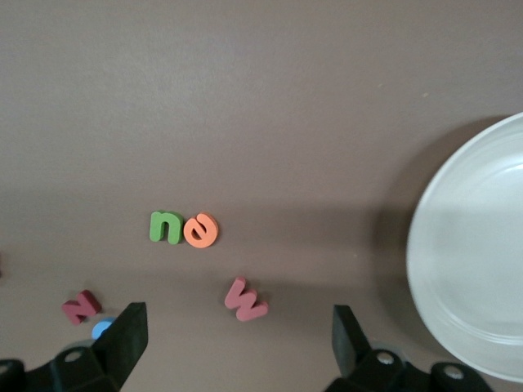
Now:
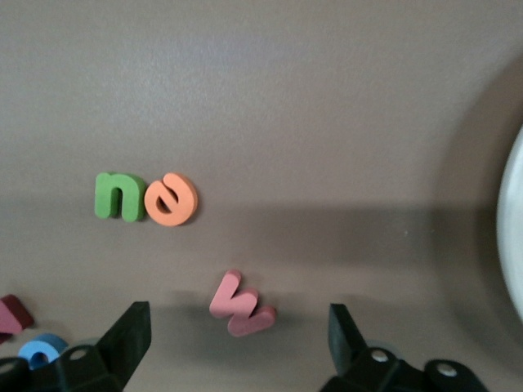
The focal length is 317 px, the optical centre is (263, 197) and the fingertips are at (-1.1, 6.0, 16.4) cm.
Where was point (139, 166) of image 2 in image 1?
[180, 206]
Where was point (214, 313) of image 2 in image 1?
[227, 305]
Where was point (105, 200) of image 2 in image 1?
[156, 230]
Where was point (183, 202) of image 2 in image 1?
[209, 233]
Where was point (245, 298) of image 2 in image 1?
[248, 296]
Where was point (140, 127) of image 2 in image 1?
[181, 181]
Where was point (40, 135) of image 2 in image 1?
[113, 183]
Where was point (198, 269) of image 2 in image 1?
[217, 276]
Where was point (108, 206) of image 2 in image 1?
[158, 233]
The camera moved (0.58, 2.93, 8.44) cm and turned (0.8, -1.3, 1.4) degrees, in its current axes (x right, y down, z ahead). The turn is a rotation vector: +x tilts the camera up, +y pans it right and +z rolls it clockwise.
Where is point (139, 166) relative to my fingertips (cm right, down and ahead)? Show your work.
Same point in image 1: (180, 206)
Lens distortion: small
With the camera's turn undone = (180, 206) rotated by (-0.8, 1.3, -1.4) degrees = (188, 212)
Disparity in x = 188 - 139 = 49 px
Pixels from centre = 188 - 263 = -75 px
Depth = (focal length × move right - pixels from centre × move ahead) / disparity = (317 × 0.58 - (-75) × 8.44) / 49 = (183.86 - (-633)) / 49 = 816.86 / 49 = 16.7 cm
Right of the camera = (x - centre x) × depth / focal length = (139 - 263) × 16.7 / 317 = -6.5 cm
Down from the camera = (y - centre y) × depth / focal length = (166 - 197) × 16.7 / 317 = -1.6 cm
From the fingertips = (right, down, depth) - fingertips = (-6.5, -1.6, 16.7) - (-1.1, 6.0, 16.4) = (-5.4, -7.6, 0.3) cm
Would closing now pinch that exact spot? no
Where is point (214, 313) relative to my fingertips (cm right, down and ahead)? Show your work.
Same point in image 1: (227, 305)
Lens distortion: small
With the camera's turn undone = (227, 305) rotated by (-0.8, 1.3, -1.4) degrees = (237, 310)
Disparity in x = 237 - 214 = 23 px
Pixels from centre = 237 - 263 = -26 px
Depth = (focal length × move right - pixels from centre × move ahead) / disparity = (317 × 0.58 - (-26) × 8.44) / 23 = (183.86 - (-219.44)) / 23 = 403.3 / 23 = 17.5 cm
Right of the camera = (x - centre x) × depth / focal length = (214 - 263) × 17.5 / 317 = -2.7 cm
Down from the camera = (y - centre y) × depth / focal length = (313 - 197) × 17.5 / 317 = 6.4 cm
From the fingertips = (right, down, depth) - fingertips = (-2.7, 6.4, 17.5) - (-1.1, 6.0, 16.4) = (-1.6, 0.4, 1.1) cm
Would closing now pinch that exact spot? maybe
